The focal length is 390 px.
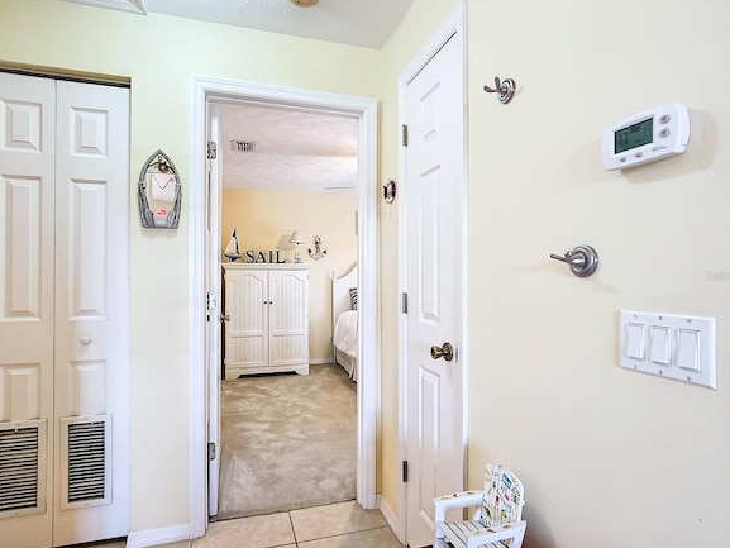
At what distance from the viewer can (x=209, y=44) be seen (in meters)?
1.79

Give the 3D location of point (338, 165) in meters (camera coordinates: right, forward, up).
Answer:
(-0.29, 4.09, 1.16)

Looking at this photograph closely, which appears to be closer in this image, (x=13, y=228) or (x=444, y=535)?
(x=444, y=535)

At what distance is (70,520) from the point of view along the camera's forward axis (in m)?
1.66

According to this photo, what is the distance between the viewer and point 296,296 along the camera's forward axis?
4.72 meters

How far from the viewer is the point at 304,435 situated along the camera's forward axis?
2.94 m

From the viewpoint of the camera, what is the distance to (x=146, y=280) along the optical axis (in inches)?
67.5

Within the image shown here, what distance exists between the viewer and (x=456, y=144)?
1.36 metres

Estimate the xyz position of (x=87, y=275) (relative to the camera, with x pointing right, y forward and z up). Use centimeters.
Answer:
(-126, 169, -1)

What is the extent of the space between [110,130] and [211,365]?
1192 mm

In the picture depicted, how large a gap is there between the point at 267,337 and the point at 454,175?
372 centimetres

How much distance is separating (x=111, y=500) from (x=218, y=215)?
1.43m

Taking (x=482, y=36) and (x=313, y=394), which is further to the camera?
(x=313, y=394)

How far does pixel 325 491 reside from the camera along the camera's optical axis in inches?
85.6

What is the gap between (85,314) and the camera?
169cm

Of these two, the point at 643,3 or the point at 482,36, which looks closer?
the point at 643,3

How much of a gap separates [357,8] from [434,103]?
61cm

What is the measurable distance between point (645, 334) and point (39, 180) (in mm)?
2201

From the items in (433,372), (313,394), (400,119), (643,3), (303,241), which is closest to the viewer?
(643,3)

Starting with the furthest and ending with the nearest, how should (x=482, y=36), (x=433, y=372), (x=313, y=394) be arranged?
(x=313, y=394)
(x=433, y=372)
(x=482, y=36)

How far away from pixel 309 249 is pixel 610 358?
4.76 meters

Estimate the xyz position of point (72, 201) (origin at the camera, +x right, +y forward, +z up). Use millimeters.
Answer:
(-1309, 1672, 323)
